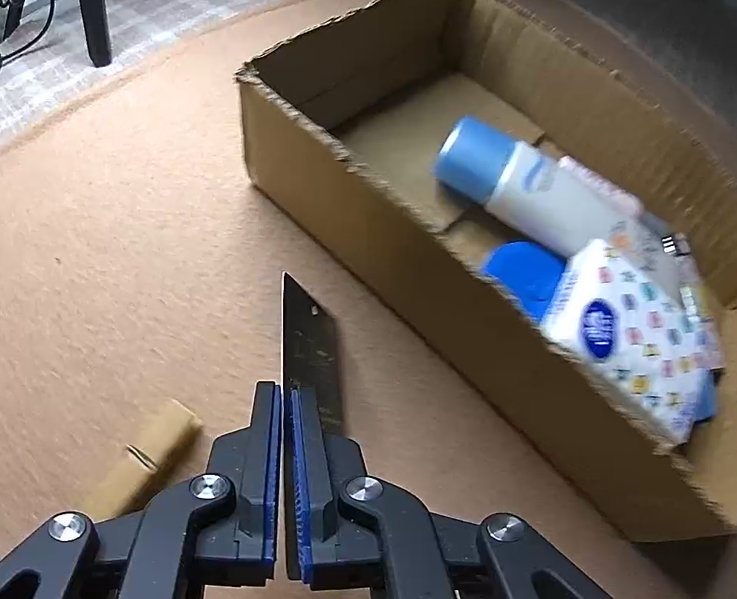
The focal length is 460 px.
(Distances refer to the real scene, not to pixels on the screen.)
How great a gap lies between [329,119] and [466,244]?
93mm

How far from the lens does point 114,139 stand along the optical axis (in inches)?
8.35

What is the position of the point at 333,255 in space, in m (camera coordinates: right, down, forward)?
(-0.015, -0.019, 0.202)

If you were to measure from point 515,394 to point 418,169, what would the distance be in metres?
0.121

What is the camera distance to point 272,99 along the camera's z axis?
0.484ft

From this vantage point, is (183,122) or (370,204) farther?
(183,122)

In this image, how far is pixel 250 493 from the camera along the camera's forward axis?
0.078m

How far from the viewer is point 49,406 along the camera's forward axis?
14.9 centimetres

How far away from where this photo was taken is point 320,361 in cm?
15.6

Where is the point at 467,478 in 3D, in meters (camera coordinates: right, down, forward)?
(0.041, 0.070, 0.169)

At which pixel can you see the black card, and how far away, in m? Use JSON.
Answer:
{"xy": [310, 350], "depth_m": 0.152}

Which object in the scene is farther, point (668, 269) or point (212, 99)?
point (212, 99)

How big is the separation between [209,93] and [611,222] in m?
0.229

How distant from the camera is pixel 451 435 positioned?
17.5 cm

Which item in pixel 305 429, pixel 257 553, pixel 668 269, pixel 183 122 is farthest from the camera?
pixel 183 122

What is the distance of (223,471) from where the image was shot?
0.276 feet

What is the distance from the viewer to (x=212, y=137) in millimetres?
222

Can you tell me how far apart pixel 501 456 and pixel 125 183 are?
8.50 inches
